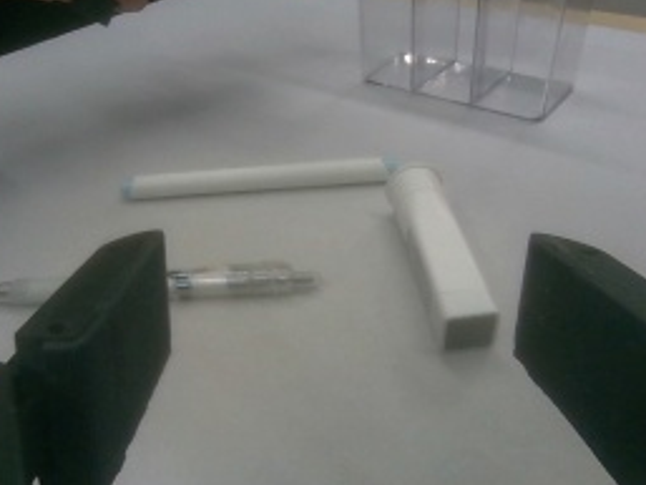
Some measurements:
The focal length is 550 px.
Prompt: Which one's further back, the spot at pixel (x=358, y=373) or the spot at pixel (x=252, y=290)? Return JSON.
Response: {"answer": "spot at pixel (x=252, y=290)"}

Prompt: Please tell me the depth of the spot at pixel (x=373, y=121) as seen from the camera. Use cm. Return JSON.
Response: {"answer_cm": 33.9}

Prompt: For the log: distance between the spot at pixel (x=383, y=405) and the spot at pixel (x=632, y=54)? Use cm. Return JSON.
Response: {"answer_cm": 33.6}

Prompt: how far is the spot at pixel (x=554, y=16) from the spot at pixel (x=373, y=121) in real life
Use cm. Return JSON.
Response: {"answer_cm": 11.2}

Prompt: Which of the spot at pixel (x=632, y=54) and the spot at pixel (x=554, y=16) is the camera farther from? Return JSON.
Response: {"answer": "spot at pixel (x=632, y=54)"}

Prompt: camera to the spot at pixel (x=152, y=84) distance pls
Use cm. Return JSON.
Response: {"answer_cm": 41.3}

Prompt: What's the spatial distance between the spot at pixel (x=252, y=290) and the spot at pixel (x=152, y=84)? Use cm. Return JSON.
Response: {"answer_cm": 25.1}

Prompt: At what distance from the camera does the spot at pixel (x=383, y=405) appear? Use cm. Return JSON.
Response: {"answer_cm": 18.8}

